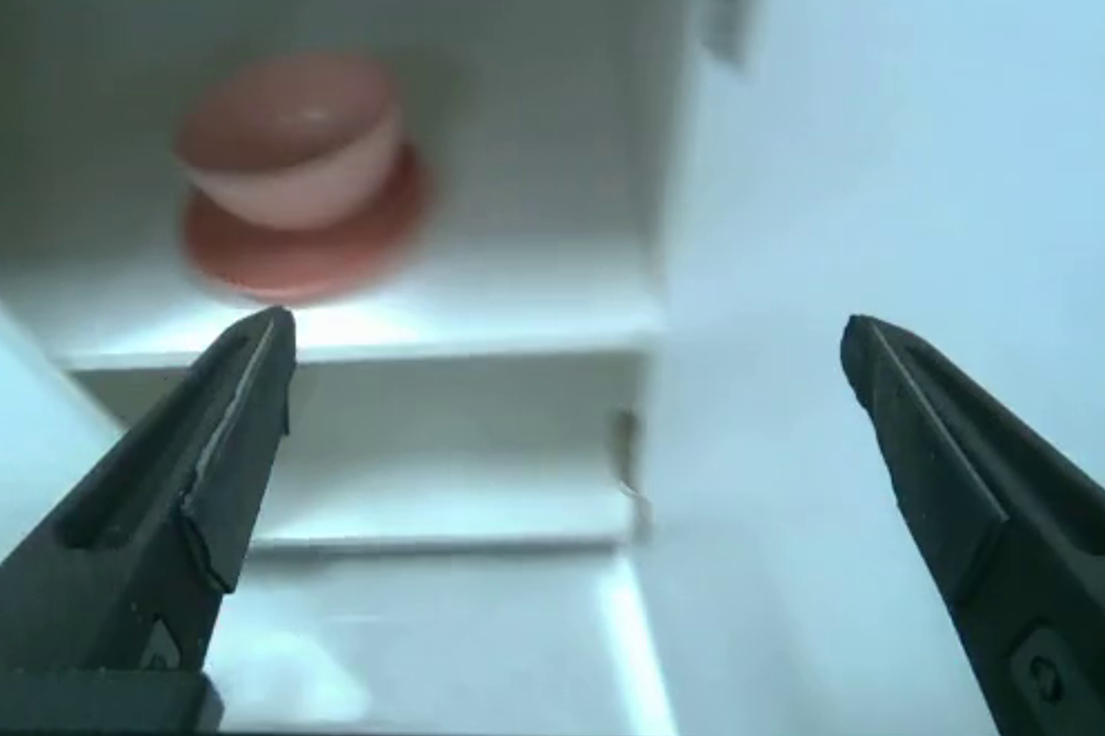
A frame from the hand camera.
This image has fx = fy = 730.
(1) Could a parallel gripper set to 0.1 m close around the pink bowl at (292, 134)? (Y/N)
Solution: N
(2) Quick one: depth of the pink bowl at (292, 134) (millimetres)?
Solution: roughly 515 mm
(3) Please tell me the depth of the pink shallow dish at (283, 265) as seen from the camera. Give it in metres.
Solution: roughly 0.457 m
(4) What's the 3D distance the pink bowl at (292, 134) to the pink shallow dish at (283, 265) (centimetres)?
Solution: roughly 11.7 cm
